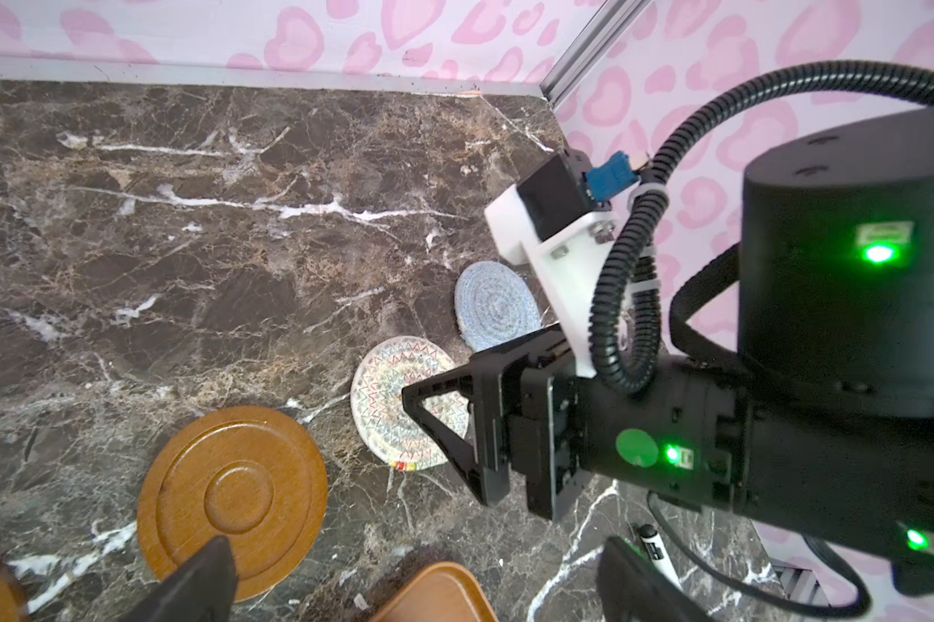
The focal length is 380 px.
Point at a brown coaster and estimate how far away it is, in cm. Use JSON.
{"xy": [236, 481], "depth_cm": 24.8}
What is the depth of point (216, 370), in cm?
26.7
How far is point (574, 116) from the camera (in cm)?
59.9
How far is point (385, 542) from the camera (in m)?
0.282
